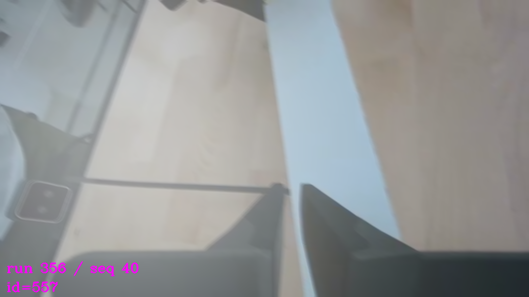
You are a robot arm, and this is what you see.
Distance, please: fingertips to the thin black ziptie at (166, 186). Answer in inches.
9.2 inches
